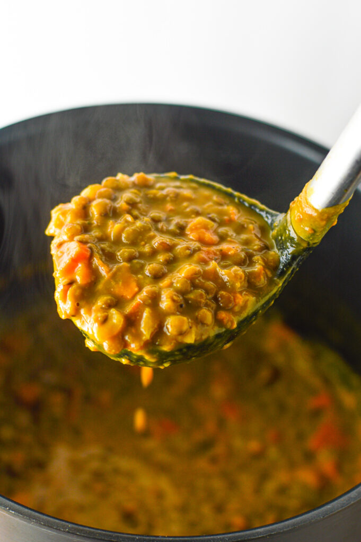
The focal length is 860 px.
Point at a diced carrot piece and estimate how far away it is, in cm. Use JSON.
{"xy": [73, 262], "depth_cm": 31.9}
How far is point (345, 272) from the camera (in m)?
0.429
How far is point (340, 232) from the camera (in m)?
0.419
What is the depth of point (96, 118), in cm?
43.2
